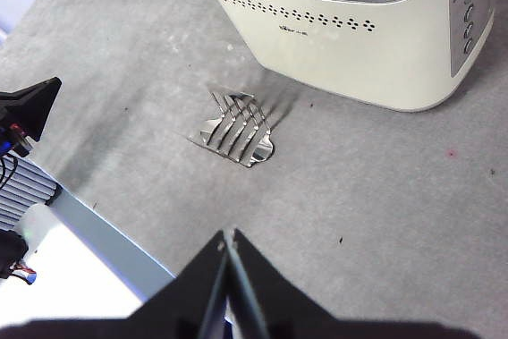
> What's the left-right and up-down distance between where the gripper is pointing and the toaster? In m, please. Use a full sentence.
Lining up the fingers on the toaster means moving them 0.114 m to the right and 0.057 m up.
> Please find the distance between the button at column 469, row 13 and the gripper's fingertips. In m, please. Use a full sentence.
The straight-line distance between the gripper tips and the button at column 469, row 13 is 0.309 m.
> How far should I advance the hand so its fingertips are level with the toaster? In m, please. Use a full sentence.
Moving straight along its axis, the tool tip reaches the level of the toaster after 0.216 m.
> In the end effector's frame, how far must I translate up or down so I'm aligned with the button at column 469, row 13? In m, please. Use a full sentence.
The up/down move of the end effector in its own frame that lines it up with the button at column 469, row 13 is 0.066 m up.
